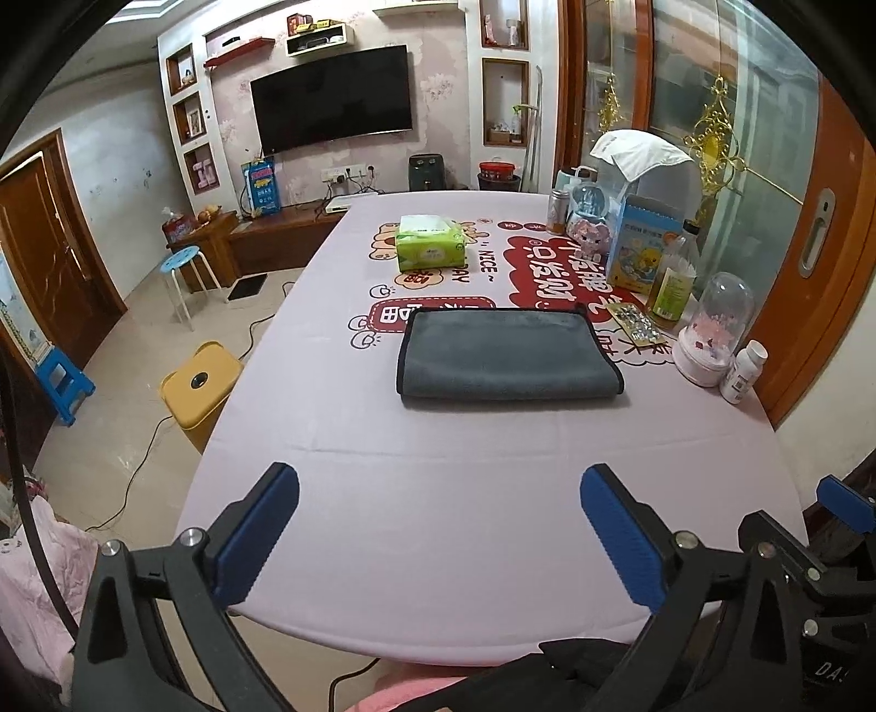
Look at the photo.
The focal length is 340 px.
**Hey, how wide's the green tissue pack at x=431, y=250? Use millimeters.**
That'd be about 136 millimeters.

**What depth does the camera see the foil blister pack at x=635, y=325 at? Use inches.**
Roughly 20.2 inches from the viewpoint.

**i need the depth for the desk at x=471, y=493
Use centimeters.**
The camera is 34.5 centimeters from the desk at x=471, y=493.

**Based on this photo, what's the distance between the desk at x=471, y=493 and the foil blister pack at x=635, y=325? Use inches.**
Close to 16.2 inches.

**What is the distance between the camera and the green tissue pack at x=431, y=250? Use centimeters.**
Looks like 62.6 centimeters.

